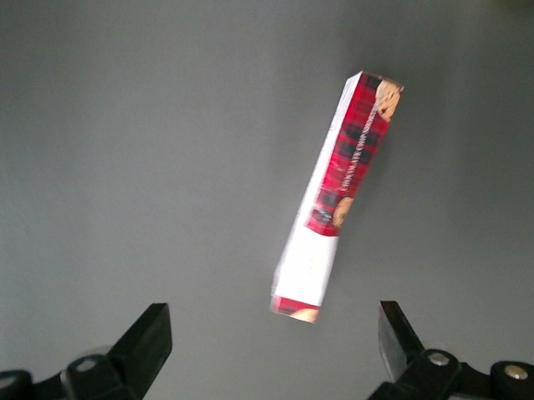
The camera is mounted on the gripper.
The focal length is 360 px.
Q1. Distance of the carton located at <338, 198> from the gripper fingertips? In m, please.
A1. 0.164 m

